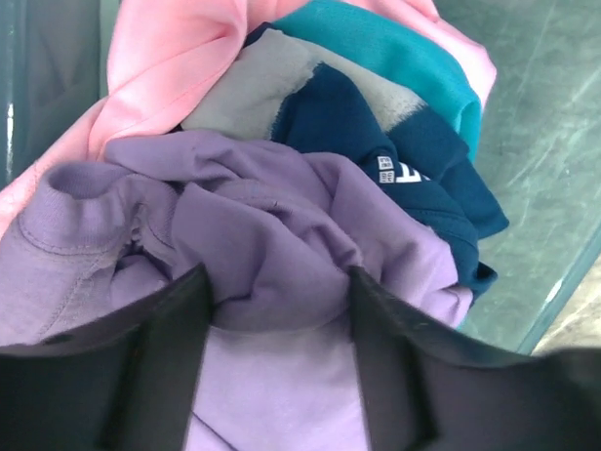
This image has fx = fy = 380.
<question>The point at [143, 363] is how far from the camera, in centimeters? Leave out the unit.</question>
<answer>8.0</answer>
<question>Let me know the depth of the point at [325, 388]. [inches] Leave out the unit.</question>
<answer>5.4</answer>
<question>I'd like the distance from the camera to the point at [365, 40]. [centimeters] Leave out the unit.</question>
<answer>15.3</answer>
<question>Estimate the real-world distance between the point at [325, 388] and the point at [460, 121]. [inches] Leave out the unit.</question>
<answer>4.8</answer>
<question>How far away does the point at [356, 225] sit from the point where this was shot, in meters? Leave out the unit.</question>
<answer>0.147</answer>
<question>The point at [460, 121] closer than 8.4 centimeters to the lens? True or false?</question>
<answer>False</answer>
